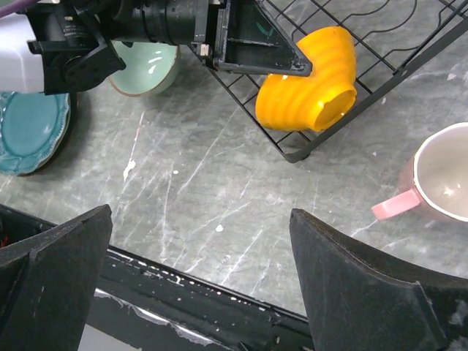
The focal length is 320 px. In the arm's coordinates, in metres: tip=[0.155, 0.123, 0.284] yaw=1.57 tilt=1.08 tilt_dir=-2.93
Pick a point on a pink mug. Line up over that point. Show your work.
Pink mug: pixel (458, 172)
Where the gripper would land: (287, 223)
Gap right in the image ≈ 0.184 m
Gap up in the image ≈ 0.052 m
Image right, in the arm's axes = (cos(yaw), sin(yaw)) = (cos(1.57), sin(1.57)) = (0.001, 1.000)
Image up, in the arm's axes = (-sin(yaw), cos(yaw)) = (-1.000, 0.001)
Move = gap right × image right + gap up × image up = 0.184 × (0.001, 1.000) + 0.052 × (-1.000, 0.001) = (-0.052, 0.184) m
Target = tip + move = (0.155, 0.123) + (-0.052, 0.184) = (0.103, 0.307) m
Length of the move = √((-0.052)² + 0.184²) = 0.191 m
Lined up already (within 0.02 m)? 0.191 ≥ 0.02, so no
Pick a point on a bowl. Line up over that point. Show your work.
Bowl: pixel (308, 88)
Where the gripper would land: (287, 223)
Gap right in the image ≈ 0.043 m
Gap up in the image ≈ 0.123 m
Image right, in the arm's axes = (cos(yaw), sin(yaw)) = (cos(1.57), sin(1.57)) = (0.001, 1.000)
Image up, in the arm's axes = (-sin(yaw), cos(yaw)) = (-1.000, 0.001)
Move = gap right × image right + gap up × image up = 0.043 × (0.001, 1.000) + 0.123 × (-1.000, 0.001) = (-0.123, 0.043) m
Target = tip + move = (0.155, 0.123) + (-0.123, 0.043) = (0.032, 0.166) m
Length of the move = √((-0.123)² + 0.043²) = 0.130 m
Lined up already (within 0.02 m)? 0.130 ≥ 0.02, so no
